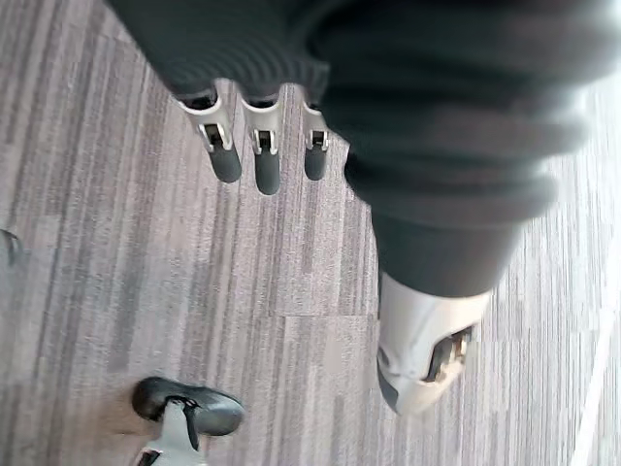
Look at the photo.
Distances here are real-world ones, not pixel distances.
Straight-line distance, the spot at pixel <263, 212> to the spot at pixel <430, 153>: 560 millimeters.
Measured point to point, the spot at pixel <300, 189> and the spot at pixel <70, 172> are 400 millimeters apart.
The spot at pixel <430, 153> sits 60 millimeters from the camera.
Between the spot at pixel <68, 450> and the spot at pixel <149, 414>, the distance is 131 millimeters.
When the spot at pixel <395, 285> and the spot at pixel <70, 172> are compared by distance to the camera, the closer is the spot at pixel <395, 285>.
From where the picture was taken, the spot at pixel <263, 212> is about 602 millimeters away.
